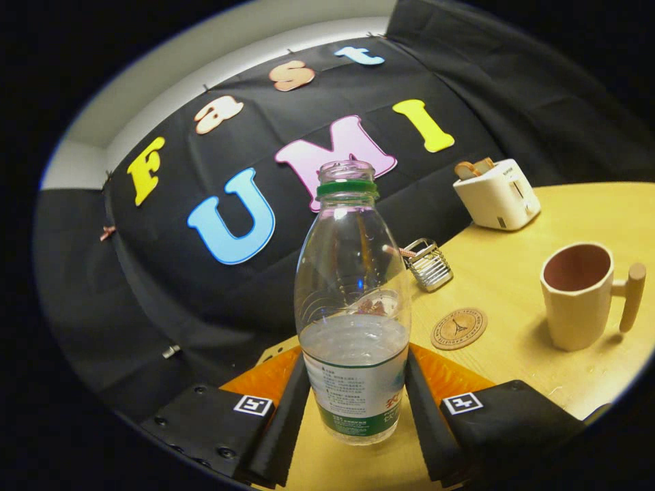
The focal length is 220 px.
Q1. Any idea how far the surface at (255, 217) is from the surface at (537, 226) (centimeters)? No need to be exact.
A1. approximately 82 cm

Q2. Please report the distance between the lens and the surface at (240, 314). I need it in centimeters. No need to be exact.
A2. approximately 72 cm

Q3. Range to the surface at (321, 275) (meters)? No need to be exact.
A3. approximately 0.10 m

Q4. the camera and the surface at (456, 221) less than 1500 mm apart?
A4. yes

